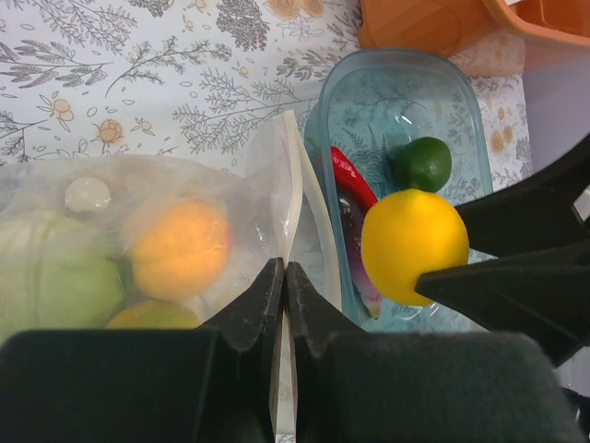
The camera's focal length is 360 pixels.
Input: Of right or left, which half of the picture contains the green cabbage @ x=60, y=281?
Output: left
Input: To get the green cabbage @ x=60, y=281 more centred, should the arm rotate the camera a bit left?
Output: yes
